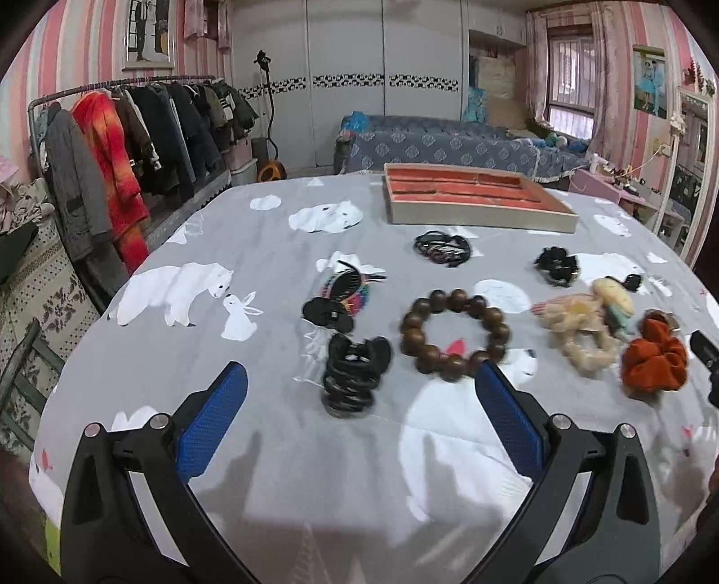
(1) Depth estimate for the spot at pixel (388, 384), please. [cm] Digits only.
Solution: 18.7
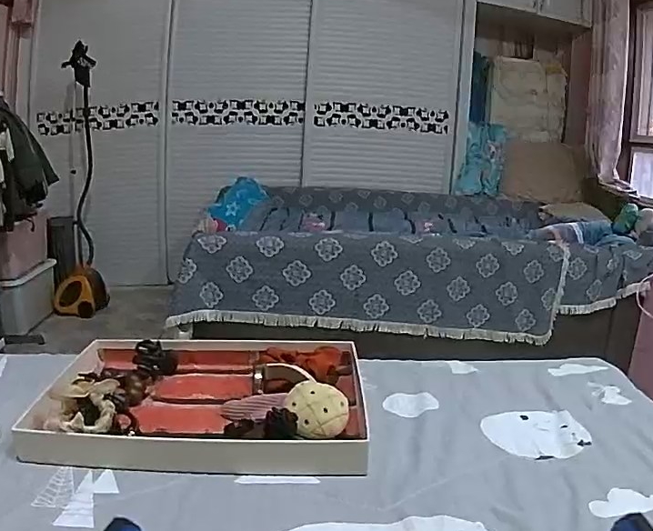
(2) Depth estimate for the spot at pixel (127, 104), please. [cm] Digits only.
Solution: 351.4
